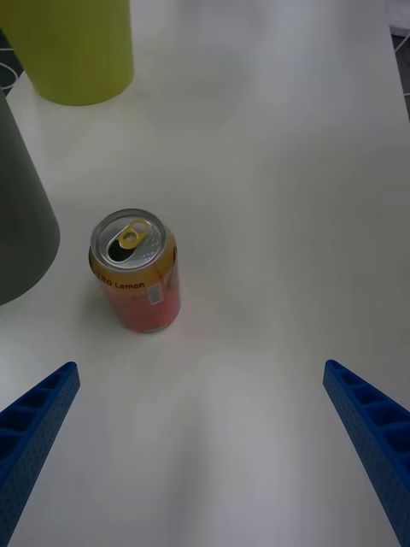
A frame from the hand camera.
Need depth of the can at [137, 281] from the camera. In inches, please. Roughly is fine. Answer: roughly 9 in
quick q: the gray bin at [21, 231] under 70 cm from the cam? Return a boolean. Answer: true
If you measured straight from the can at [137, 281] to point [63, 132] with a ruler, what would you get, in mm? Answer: roughly 349 mm
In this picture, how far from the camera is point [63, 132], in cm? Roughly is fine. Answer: roughly 47 cm
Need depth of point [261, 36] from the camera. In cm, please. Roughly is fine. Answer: roughly 60 cm
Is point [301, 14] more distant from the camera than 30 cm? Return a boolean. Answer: true
